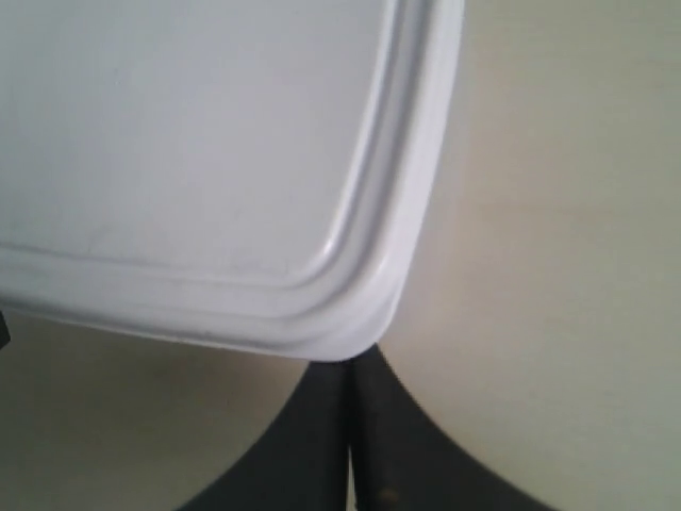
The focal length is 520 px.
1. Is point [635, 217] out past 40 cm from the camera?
No.
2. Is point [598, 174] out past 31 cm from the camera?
No.
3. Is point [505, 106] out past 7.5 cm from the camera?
Yes.
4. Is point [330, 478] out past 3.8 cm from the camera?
Yes.
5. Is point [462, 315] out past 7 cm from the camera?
Yes.
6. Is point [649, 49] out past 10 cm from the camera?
Yes.
